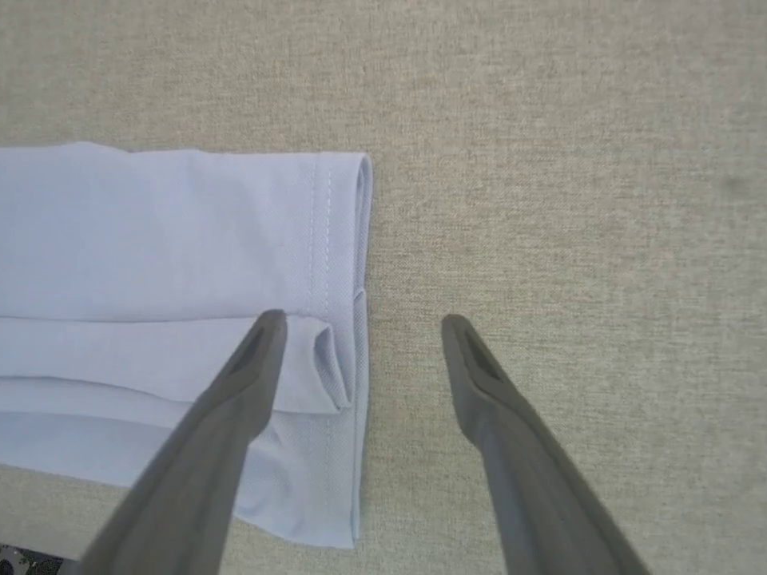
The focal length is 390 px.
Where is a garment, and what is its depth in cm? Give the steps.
Pixel: (62, 272)
Edge pixels: (94, 480), (107, 147)
Size in pixels = √((107 − 94)² + (480 − 147)²) = 333 px
Actual size ≈ 15.1 cm
Distance = focal length × actual size / size in pixels = 390 × 15.1 / 333 = 17.7 cm
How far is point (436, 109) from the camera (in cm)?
14.5
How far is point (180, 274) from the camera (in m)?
0.163
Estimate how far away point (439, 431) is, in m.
0.146
